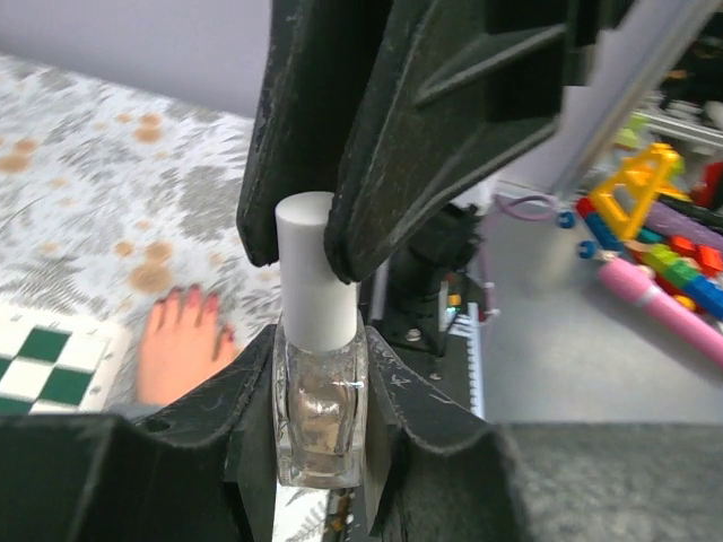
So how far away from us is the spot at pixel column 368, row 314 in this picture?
About 57.9 cm from the camera.
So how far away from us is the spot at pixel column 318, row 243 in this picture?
About 9.0 cm from the camera.
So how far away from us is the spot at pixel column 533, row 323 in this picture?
About 63.5 cm from the camera.
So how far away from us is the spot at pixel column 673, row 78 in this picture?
About 120.5 cm from the camera.
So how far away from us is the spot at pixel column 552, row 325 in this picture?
About 64.1 cm from the camera.
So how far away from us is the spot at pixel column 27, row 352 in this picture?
About 43.4 cm from the camera.
